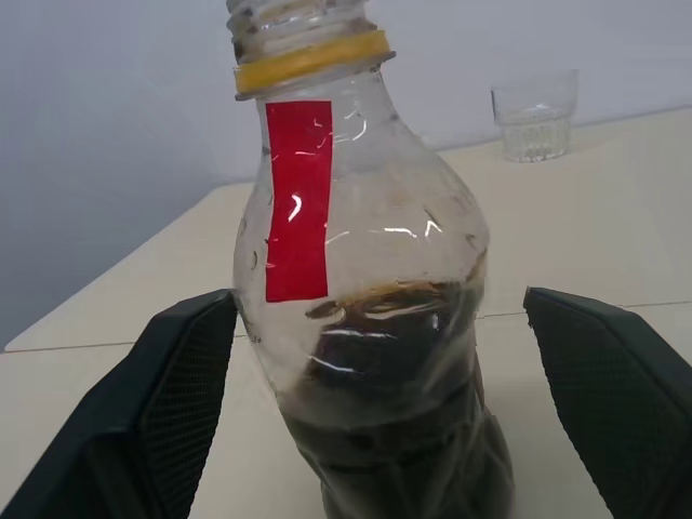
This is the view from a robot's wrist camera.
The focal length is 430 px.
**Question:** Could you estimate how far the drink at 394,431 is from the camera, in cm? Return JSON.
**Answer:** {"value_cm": 9.1}

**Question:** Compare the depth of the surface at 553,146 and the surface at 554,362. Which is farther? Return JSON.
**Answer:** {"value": "surface at 553,146"}

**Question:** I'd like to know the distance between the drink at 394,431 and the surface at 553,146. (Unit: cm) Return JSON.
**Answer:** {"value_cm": 40.4}

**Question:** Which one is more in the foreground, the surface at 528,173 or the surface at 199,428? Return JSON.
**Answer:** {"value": "surface at 199,428"}

